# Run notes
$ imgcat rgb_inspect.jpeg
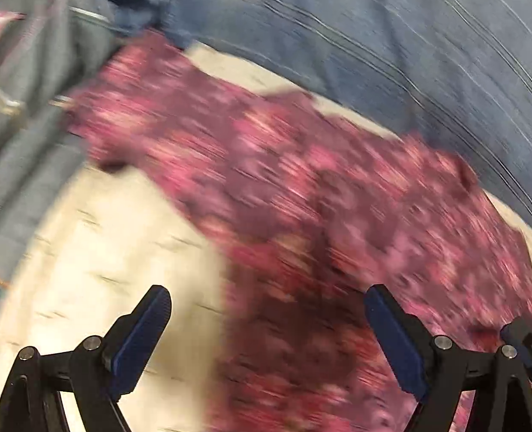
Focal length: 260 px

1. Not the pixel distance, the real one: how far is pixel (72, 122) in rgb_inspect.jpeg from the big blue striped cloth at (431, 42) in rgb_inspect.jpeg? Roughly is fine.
17 inches.
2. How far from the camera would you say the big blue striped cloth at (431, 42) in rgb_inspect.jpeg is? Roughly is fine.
10 inches.
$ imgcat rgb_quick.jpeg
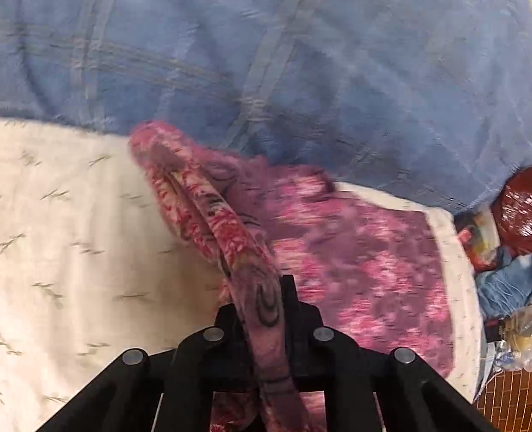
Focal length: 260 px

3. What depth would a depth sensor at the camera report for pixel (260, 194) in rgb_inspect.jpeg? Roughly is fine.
8 inches.
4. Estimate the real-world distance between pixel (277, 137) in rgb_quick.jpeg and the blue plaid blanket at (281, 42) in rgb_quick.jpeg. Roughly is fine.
4 inches.
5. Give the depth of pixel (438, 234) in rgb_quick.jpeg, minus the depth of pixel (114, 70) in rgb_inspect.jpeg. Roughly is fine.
9 inches.
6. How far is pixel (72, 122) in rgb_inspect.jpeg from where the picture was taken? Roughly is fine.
7 inches.
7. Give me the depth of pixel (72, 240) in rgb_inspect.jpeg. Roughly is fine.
6 inches.
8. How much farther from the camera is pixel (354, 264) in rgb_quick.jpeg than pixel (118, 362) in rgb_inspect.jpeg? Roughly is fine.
9 inches.
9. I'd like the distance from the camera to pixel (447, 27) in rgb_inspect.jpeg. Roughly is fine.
9 inches.
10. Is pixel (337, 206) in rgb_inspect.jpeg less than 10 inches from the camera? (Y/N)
Y.
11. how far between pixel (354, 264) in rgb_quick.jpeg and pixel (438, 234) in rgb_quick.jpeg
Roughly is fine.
11 inches.
